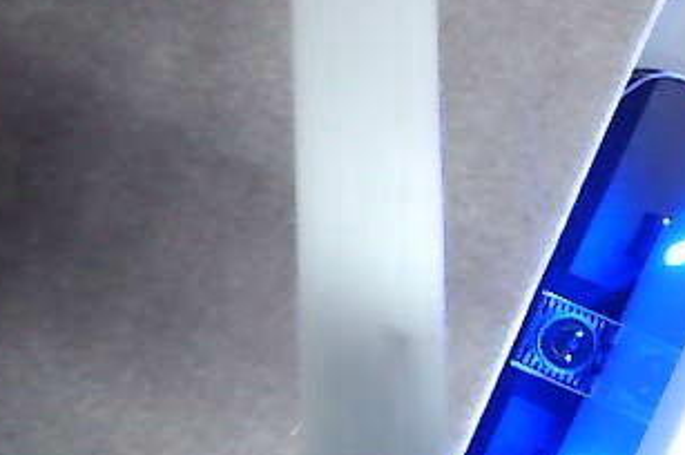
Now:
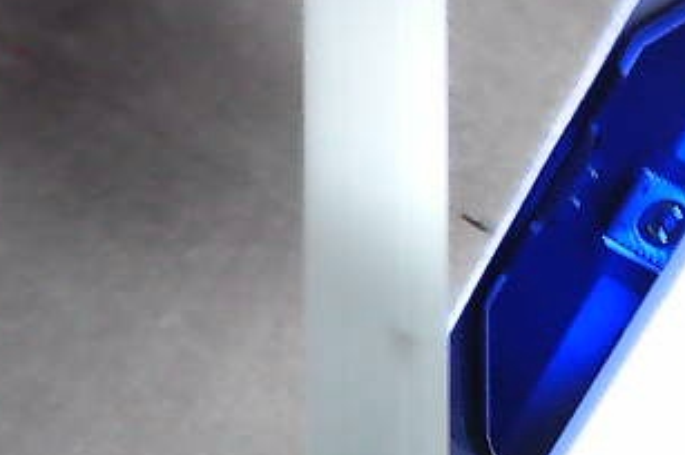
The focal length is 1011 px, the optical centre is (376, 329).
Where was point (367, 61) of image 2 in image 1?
moved
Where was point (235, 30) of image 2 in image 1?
[108, 359]
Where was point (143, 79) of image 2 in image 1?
[9, 422]
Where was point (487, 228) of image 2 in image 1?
out of view
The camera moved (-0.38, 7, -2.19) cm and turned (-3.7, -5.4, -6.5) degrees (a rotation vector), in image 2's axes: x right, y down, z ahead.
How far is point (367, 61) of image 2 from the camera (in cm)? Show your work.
Match in image 1: it moved, so can't triangulate
Depth by eye ≈ 11.3 cm
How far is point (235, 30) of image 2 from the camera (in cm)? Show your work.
Match in image 1: (108, 359)
Lens distortion: small
Without the rotation = (108, 359) rotated by (3.7, 5.4, 6.5) degrees = (209, 269)
Parallax in y = 269 - 30 = 239 px
Pixels from centre = 269 - 329 = -60 px
Depth = (focal length · move down - pixels from centre · move ahead) / parallax = (1011 · 7 - (-60) · (-2.19)) / 239 = (7077 - 131.4) / 239 = 6945.6 / 239 = 29.1 cm
